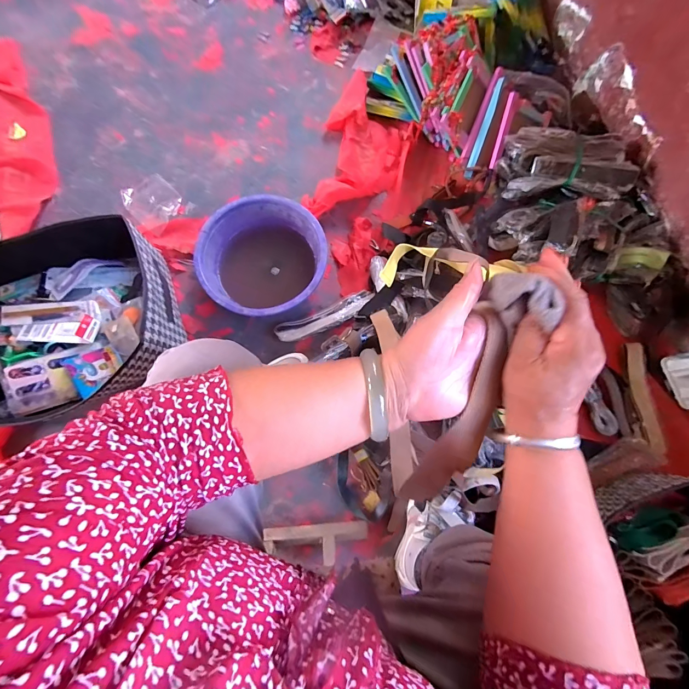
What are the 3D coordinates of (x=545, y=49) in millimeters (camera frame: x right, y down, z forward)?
(620, -912, 1041)

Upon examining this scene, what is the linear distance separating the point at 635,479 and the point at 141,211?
1307 mm

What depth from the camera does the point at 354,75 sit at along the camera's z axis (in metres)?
1.029

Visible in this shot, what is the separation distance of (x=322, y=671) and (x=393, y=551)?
1.968 ft

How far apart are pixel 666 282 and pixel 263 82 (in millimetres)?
1222

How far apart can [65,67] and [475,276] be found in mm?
1431

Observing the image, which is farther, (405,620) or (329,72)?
(329,72)

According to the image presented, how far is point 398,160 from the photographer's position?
0.944m

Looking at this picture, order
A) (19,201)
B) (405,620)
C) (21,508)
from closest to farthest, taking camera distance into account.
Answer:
(21,508) → (405,620) → (19,201)

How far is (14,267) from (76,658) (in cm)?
92.0

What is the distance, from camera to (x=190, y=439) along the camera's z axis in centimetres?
23.4

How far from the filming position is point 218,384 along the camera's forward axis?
0.258 m

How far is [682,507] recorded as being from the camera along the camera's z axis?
0.677 metres

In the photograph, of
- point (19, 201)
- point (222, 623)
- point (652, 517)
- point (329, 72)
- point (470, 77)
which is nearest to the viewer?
point (222, 623)

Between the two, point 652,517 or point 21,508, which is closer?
point 21,508

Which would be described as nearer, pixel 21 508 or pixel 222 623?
pixel 21 508

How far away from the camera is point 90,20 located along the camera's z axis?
41.06 inches

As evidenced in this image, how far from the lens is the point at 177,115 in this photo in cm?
96.7

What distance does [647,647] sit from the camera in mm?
626

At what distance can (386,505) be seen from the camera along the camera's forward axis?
0.715m

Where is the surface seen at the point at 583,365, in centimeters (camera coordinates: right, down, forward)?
(16.6, 1.5, 23.5)

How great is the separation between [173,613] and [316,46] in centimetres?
139.8

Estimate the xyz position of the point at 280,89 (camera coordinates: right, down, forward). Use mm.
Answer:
(-191, -756, 1000)
